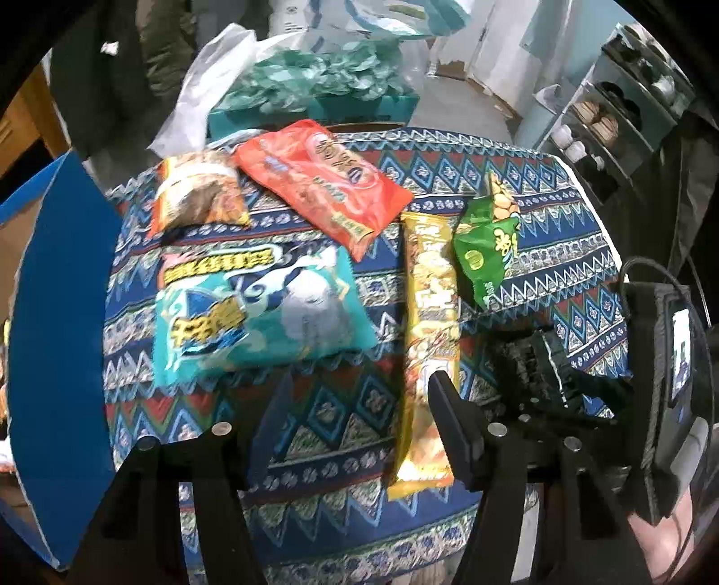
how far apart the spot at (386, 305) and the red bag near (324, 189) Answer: 11 cm
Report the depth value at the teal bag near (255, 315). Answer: 17 cm
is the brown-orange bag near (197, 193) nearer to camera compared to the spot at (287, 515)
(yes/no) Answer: no
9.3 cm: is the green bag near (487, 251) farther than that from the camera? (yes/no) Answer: yes
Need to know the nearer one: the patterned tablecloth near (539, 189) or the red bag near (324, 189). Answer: the red bag
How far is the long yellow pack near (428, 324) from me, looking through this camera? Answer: 18 cm
